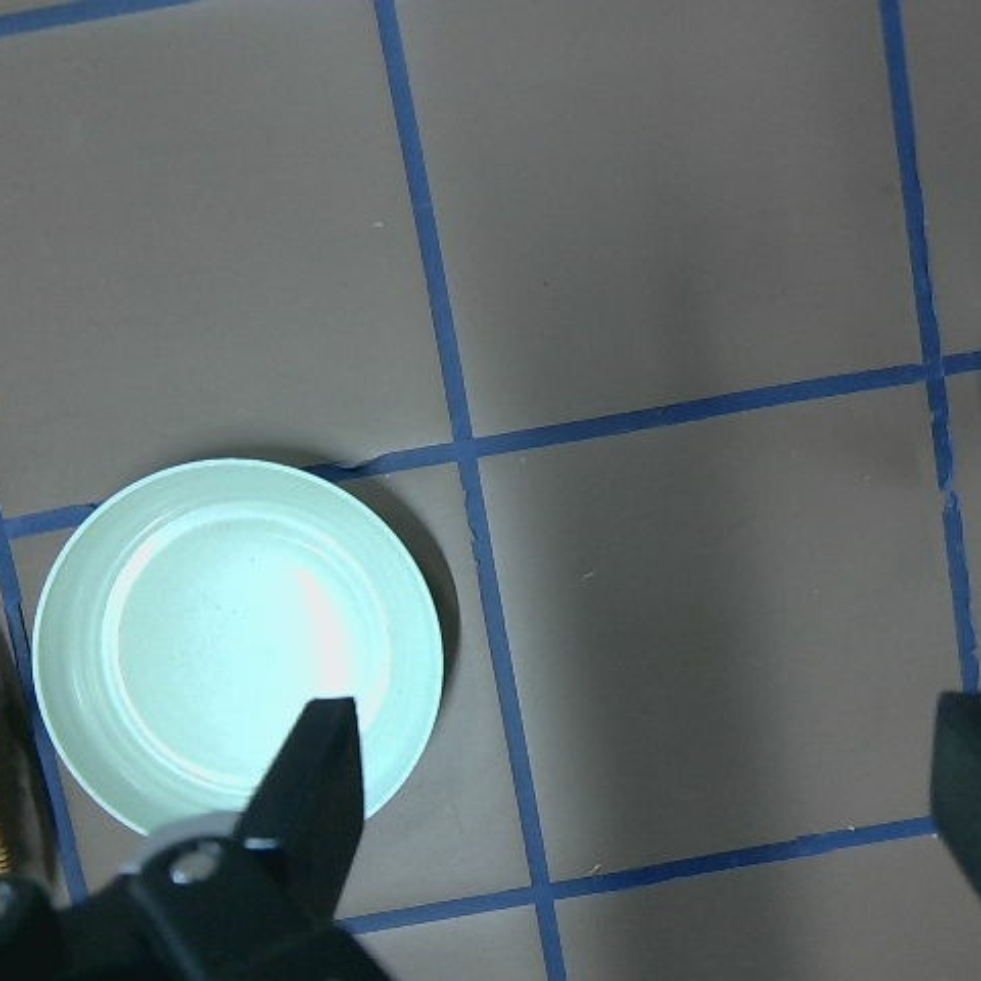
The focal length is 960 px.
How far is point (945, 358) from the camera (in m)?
0.466
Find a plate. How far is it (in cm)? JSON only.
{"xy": [229, 593], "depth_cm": 46.1}
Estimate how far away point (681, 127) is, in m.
0.451
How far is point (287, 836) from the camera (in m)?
0.110
